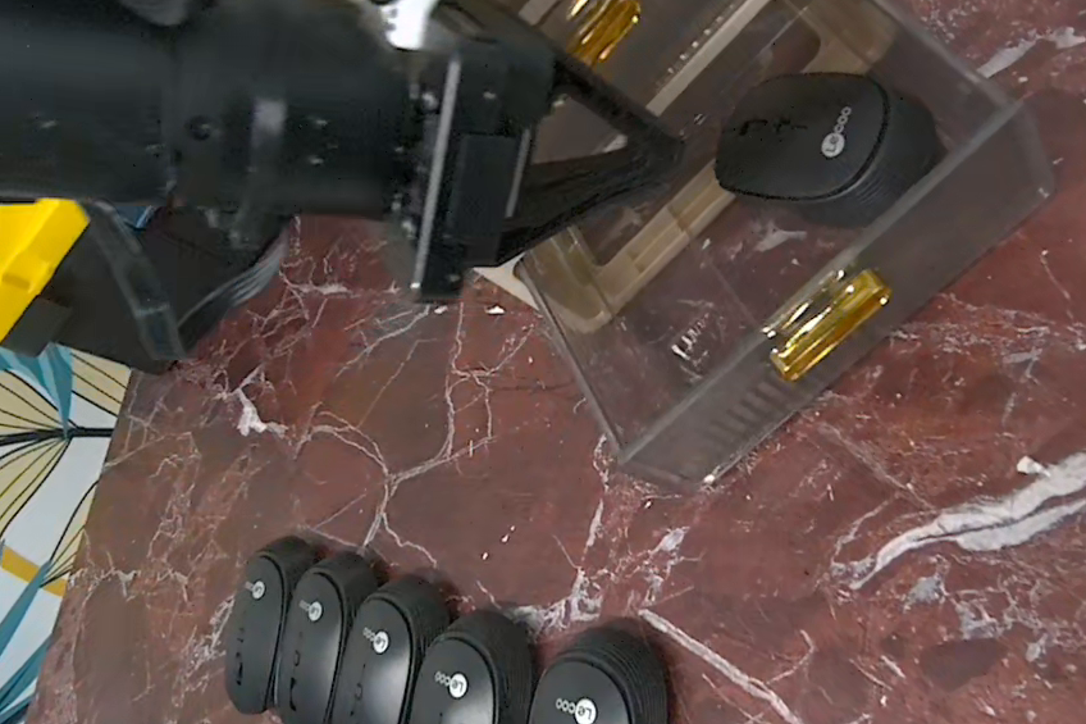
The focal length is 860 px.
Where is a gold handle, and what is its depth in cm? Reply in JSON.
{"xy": [821, 320], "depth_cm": 32.2}
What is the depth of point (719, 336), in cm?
41.6
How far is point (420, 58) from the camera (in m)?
0.225
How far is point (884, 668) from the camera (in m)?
0.321
